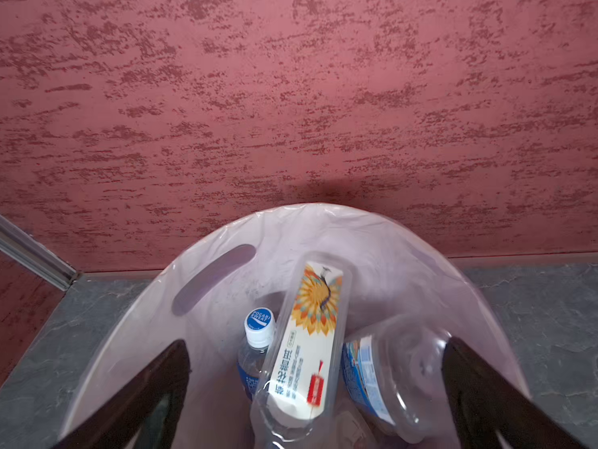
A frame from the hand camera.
If the photo were a map with north at the top, would the pale blue label at (371,377) be south of the white-and-orange flower label at (310,309)? -> yes
If the gripper and the blue-capped bottle at (258,333) were listed in the camera's left-to-right order, would the blue-capped bottle at (258,333) come first? -> yes
If a person looks straight into the lens, is the blue-capped bottle at (258,333) on their left side relative to the pale blue label at (371,377)? -> no
